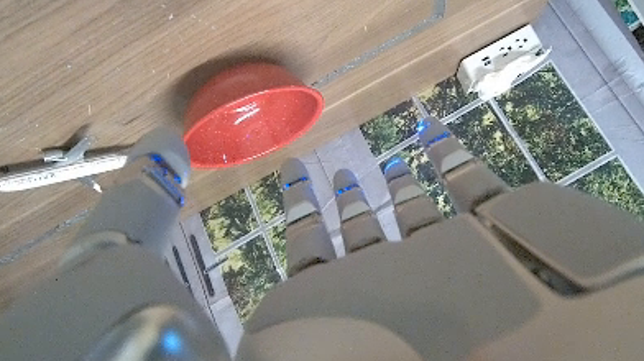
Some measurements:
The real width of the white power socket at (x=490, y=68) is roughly 7 centimeters.
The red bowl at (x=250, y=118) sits 46 centimeters from the camera.
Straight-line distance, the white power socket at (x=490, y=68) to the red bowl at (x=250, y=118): 43 centimeters.
